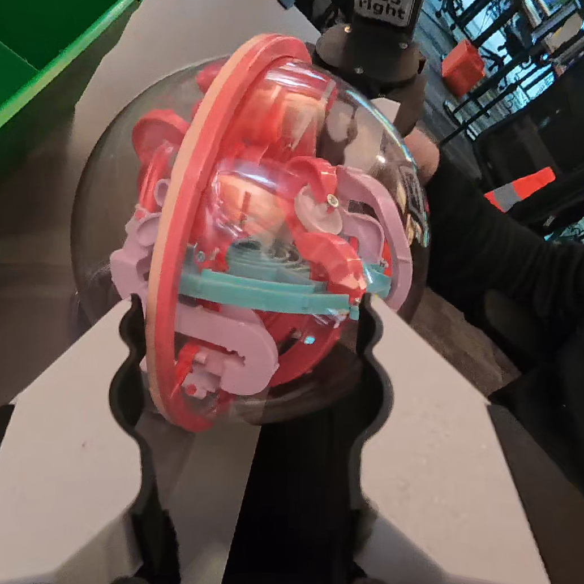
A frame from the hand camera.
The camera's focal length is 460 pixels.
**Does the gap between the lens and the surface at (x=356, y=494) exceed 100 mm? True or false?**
False.

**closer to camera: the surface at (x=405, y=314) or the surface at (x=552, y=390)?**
surface at (x=405, y=314)

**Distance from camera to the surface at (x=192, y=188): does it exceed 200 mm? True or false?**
False.

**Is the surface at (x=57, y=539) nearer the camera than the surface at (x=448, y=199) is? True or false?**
True.

